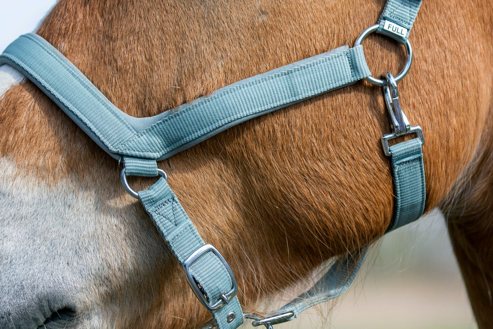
Judge whether the metal ring at (404,70) lies more than 10 inches away from the camera. Yes or no? Yes
Is the gap between the camera and the lead rope clip smaller than 13 inches? Yes or no? No
Estimate the real-world distance between the lead rope clip at (396,115) and the webbing strap at (185,116). (Unit: inches) Round it. Digits only. 6
I want to know how far the metal ring at (404,70) is from the surface at (97,1). (Unit: inches) Round it. Digits only. 9
